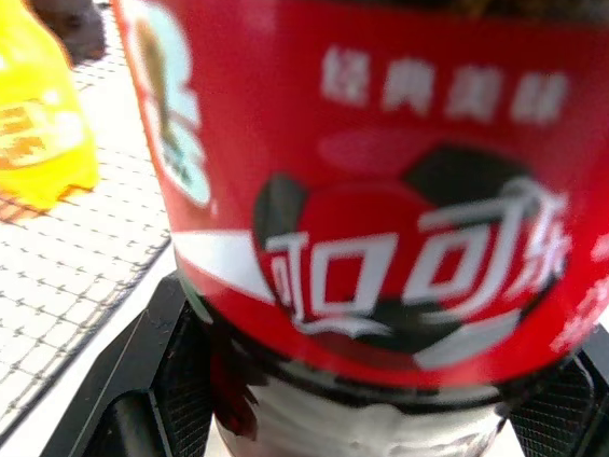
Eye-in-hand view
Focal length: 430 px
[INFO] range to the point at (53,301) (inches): 7.7
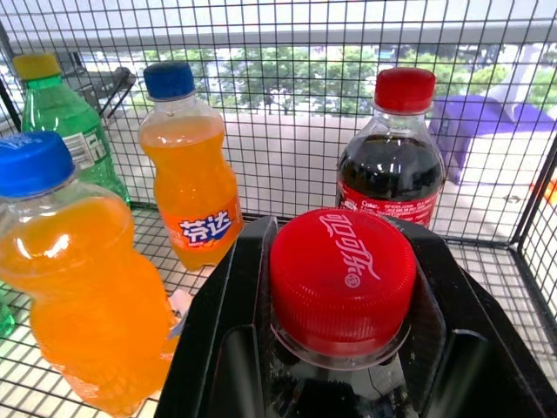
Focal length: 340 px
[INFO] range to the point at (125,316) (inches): 6.7
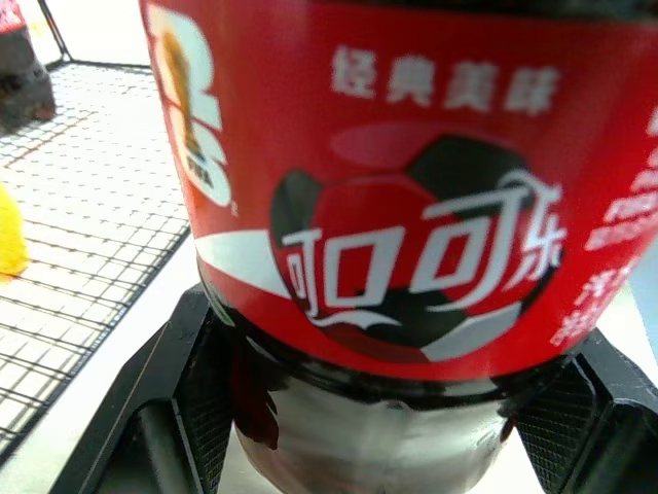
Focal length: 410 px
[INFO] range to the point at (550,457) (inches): 2.7
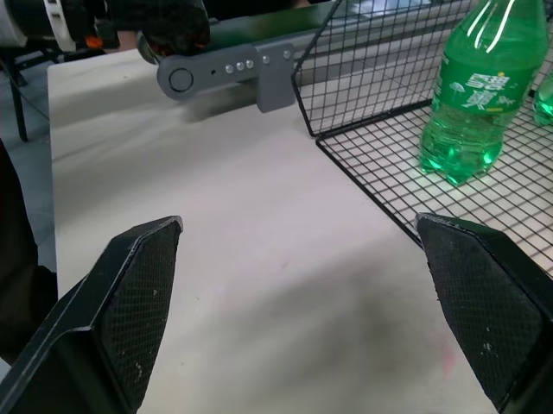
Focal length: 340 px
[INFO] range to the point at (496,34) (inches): 8.2
